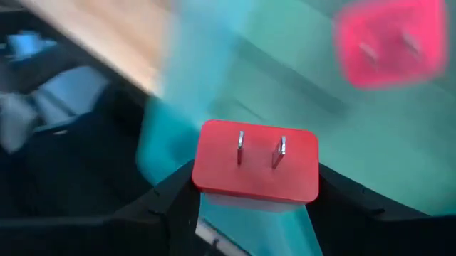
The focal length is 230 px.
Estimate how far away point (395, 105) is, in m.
0.136
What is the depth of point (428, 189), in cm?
14.9
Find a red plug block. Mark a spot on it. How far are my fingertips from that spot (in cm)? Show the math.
Where the fingertips would meet: at (255, 166), depth ≈ 10.9 cm
Red plug block: at (255, 167), depth ≈ 8.7 cm
Forward = object depth − fingertip depth = 8.7 − 10.9 = -2.2 cm
Right of the fingertips ≈ -0.2 cm
Down from the fingertips ≈ -0.3 cm
Distance = √(forward² + right² + down²) = √((-2.2)² + (-0.2)² + (-0.3)²) = 2.2 cm
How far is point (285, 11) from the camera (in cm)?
14.0
